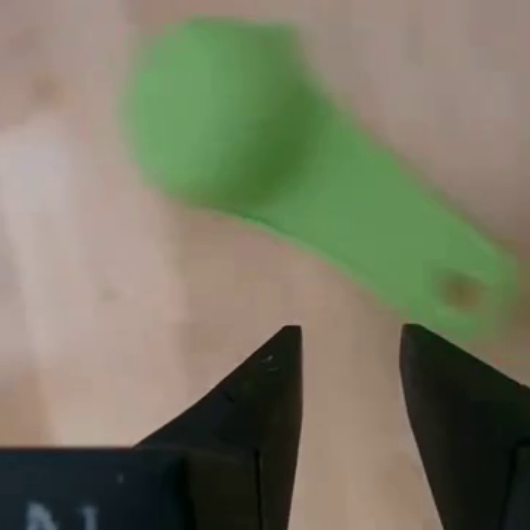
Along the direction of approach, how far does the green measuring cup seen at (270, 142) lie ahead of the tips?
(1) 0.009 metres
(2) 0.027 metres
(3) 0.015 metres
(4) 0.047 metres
(4)
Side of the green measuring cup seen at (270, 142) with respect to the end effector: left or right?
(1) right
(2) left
(2)
